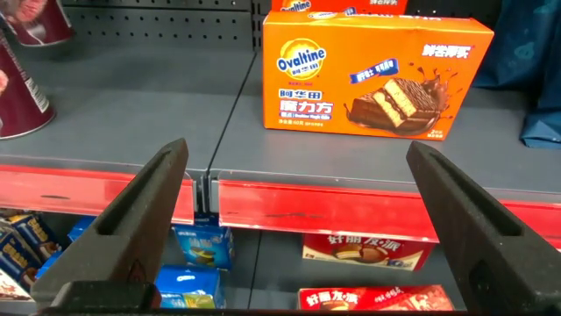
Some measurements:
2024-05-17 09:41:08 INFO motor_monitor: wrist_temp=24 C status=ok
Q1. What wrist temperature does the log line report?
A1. The log line reports a wrist temperature of 24 C.

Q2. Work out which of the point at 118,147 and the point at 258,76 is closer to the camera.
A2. The point at 118,147 is closer to the camera.

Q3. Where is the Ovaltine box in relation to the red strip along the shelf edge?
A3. The Ovaltine box is on the shelf, behind the red strip.

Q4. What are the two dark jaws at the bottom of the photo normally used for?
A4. Gripping and picking up objects

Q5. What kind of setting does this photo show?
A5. Store-style shelves with packaged snacks

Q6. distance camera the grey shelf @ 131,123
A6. The grey shelf @ 131,123 sits about 29.8cm away.

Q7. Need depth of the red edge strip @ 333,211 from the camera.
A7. It's roughly 24.0cm from the lens.

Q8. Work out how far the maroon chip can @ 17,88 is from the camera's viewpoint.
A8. Looks like 26.5cm.

